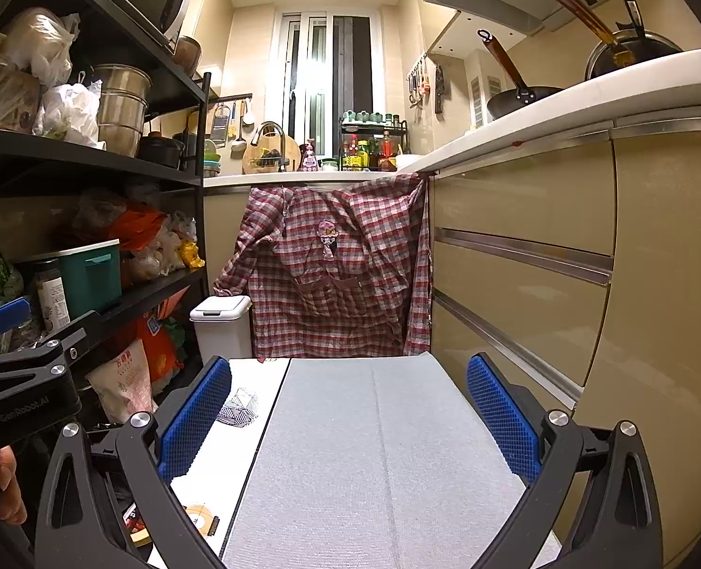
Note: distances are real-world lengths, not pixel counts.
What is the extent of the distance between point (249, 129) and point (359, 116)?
0.671 meters

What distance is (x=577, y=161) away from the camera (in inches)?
10.72

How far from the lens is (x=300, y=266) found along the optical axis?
1.143 m

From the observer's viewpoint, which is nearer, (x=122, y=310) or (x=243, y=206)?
(x=122, y=310)

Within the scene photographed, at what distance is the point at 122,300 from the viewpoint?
1.985ft

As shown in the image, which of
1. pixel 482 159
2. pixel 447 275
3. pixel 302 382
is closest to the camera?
pixel 482 159

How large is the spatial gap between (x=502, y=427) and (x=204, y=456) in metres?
0.443

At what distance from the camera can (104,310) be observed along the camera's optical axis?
1.656 feet

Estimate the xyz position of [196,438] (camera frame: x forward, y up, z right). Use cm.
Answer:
(7.7, -5.1, -5.0)

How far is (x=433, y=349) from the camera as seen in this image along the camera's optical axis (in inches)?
33.15

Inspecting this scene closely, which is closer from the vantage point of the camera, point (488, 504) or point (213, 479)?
point (488, 504)

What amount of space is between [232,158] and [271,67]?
0.701 metres

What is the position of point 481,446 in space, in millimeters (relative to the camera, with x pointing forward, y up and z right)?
(388, -264, 214)

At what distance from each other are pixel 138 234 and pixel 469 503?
3.233ft

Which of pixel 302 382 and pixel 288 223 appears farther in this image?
pixel 288 223

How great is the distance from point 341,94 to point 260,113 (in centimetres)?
54.1

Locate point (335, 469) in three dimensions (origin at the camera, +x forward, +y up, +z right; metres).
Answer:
(0.364, -0.271, -0.021)

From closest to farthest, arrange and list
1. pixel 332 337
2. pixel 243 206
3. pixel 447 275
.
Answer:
pixel 447 275 → pixel 243 206 → pixel 332 337

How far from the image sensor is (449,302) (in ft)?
2.404

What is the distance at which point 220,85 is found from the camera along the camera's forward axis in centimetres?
144.1

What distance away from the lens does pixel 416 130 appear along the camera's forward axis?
142.2cm

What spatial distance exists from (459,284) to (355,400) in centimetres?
36.3

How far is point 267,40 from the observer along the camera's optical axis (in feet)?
4.707
